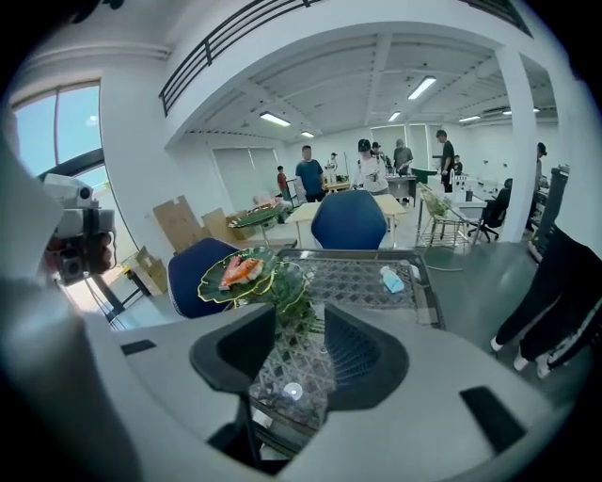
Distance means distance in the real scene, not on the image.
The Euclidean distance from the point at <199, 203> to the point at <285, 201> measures 2.83 metres.
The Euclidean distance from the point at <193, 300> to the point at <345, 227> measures 0.90 metres.
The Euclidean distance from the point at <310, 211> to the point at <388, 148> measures 5.75 metres.
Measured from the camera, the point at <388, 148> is 4.84 metres away.
